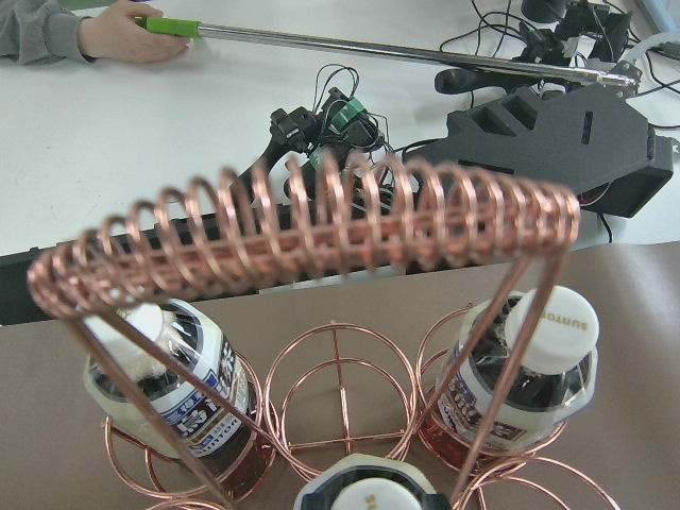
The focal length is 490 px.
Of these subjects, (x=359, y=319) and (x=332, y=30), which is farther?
(x=332, y=30)

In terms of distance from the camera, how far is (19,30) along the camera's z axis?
768 mm

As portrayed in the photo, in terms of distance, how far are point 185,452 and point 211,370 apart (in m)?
0.087

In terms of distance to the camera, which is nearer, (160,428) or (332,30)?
(160,428)

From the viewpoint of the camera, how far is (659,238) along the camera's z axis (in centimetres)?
57.6

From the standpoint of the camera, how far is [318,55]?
0.791m

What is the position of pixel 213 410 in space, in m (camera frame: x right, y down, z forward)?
(-0.063, 0.075, 0.243)

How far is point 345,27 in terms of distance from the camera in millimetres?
830

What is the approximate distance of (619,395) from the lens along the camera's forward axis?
380 mm

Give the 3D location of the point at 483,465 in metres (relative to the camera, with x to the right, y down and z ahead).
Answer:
(0.089, 0.129, 0.307)

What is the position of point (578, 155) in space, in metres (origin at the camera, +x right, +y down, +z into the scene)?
(0.230, -0.099, 0.478)

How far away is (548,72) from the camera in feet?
2.134

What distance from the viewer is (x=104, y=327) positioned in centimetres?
19.3

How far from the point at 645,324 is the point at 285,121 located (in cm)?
41.0

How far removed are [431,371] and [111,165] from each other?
53.5cm

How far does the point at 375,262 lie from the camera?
9.0 centimetres

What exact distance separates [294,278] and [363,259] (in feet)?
0.043

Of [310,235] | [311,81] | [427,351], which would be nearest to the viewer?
[310,235]

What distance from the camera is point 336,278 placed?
493 millimetres

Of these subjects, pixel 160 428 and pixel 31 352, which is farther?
pixel 31 352

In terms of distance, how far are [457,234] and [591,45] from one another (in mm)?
716

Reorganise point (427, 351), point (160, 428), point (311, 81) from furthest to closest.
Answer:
point (311, 81) → point (427, 351) → point (160, 428)

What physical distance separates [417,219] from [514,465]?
0.938 ft
